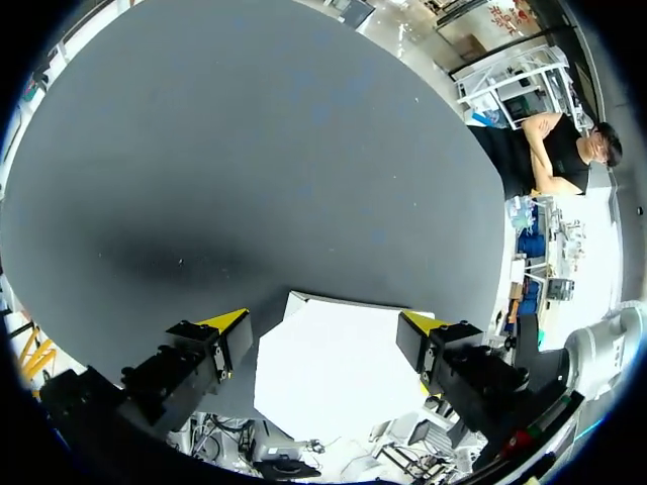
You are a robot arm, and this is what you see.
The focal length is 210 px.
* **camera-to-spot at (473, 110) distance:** 1913 mm
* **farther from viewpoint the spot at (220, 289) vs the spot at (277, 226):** The spot at (277, 226)
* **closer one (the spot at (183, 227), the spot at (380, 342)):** The spot at (183, 227)
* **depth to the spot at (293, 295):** 199 mm
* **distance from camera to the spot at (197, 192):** 174 mm
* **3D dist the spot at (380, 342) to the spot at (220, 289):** 176 mm
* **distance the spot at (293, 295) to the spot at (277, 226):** 69 mm
